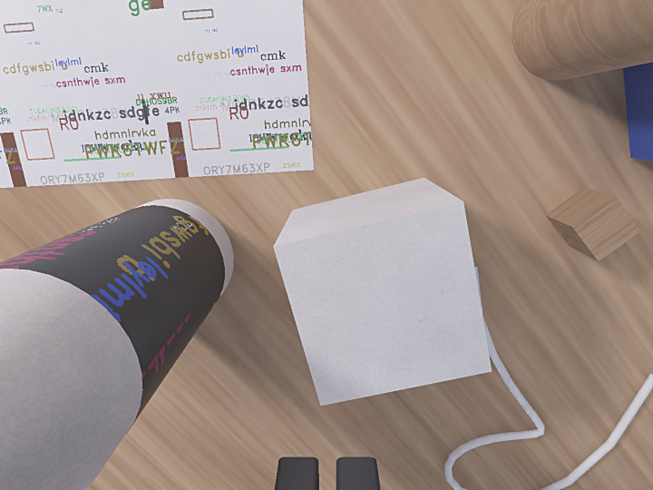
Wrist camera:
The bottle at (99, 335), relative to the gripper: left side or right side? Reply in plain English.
Left for the bottle at (99, 335).
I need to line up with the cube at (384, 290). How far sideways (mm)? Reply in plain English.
Roughly 16 mm right for the cube at (384, 290).
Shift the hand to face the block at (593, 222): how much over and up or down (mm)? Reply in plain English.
Slide 95 mm right and 51 mm up.
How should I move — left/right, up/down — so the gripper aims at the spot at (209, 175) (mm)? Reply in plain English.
Correction is 47 mm left and 65 mm up.
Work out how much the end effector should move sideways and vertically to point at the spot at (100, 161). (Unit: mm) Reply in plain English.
Approximately 91 mm left and 70 mm up.
